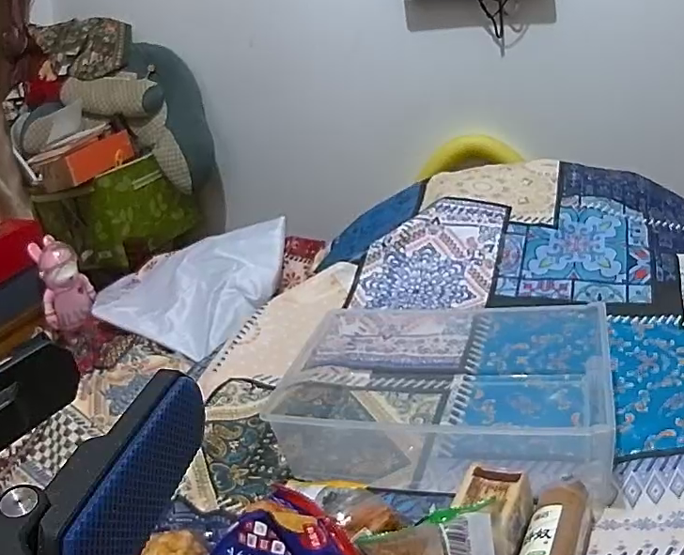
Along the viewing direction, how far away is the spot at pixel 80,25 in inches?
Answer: About 73.4 in.
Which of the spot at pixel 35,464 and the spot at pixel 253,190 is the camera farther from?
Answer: The spot at pixel 253,190.
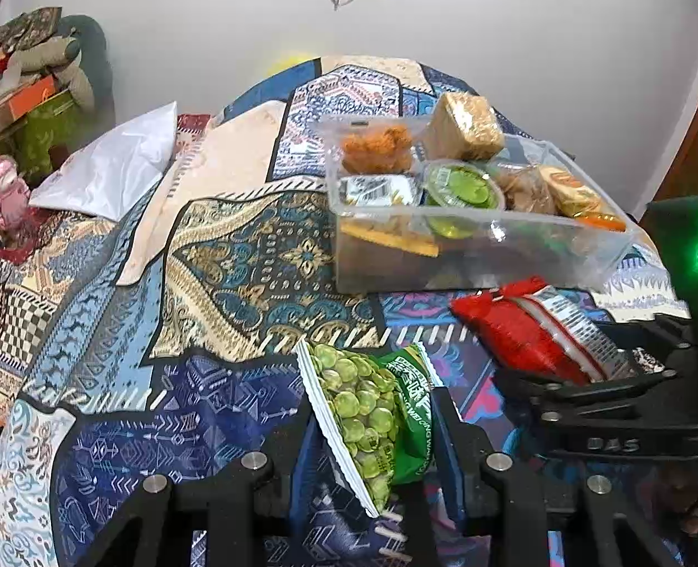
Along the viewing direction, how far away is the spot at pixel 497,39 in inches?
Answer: About 41.5 in.
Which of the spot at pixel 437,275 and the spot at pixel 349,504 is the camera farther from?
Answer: The spot at pixel 437,275.
